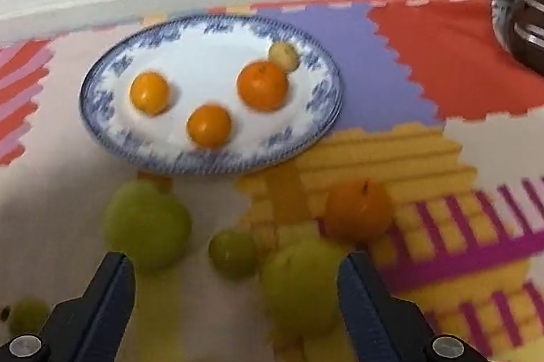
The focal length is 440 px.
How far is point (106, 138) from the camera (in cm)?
31.7
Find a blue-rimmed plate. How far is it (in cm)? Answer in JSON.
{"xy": [199, 52], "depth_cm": 41.6}
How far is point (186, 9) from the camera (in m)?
0.45
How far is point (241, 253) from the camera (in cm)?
23.4
